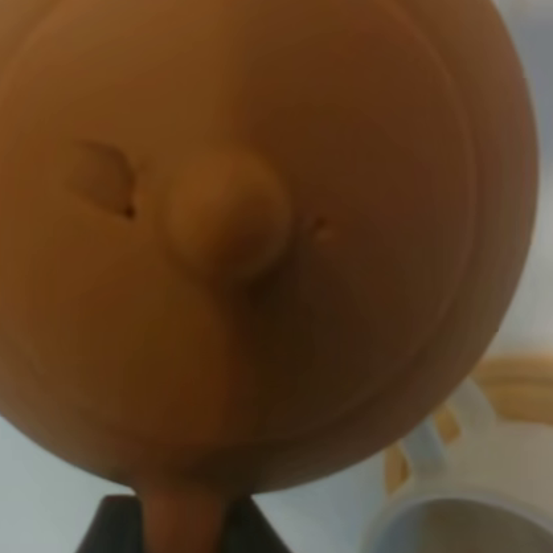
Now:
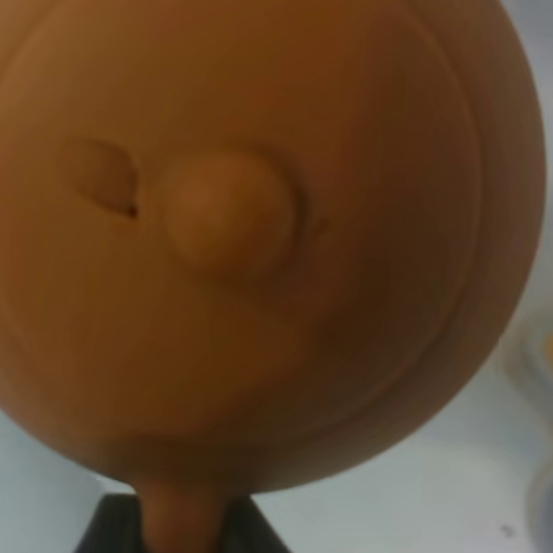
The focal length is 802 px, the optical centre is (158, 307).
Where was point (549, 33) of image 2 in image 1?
[550, 117]
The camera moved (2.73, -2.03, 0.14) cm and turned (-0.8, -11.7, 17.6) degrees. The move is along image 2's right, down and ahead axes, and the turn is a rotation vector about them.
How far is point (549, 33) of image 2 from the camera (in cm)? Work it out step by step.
Match in image 1: (550, 117)
Lens distortion: small
Corrected for the turn = (550, 117) rotated by (0.8, 11.7, -17.6) degrees = (685, -71)
Shift in x = 685 - 549 = 136 px
Pixels from centre = 685 - 158 = 527 px
Depth = (focal length * move right - pixels from centre * move ahead) / shift = (802 * 2.73 - 527 * 0.14) / 136 = (2189.46 - 73.78) / 136 = 2115.68 / 136 = 15.6 cm
